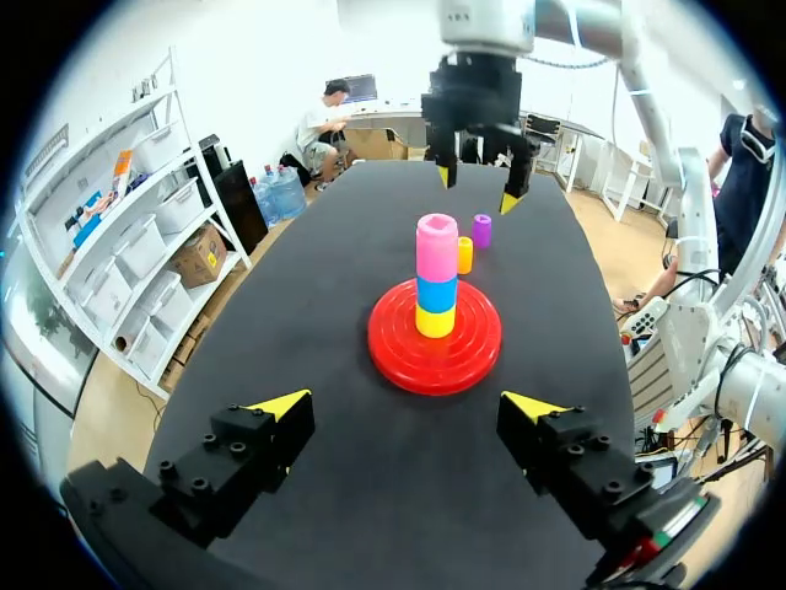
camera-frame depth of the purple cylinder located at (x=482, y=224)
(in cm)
It's roughly 41.3 cm from the lens.
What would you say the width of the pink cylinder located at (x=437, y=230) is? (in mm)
Close to 36 mm.
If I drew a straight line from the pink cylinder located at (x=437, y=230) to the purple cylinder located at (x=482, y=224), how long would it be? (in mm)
Best guess: 240 mm.
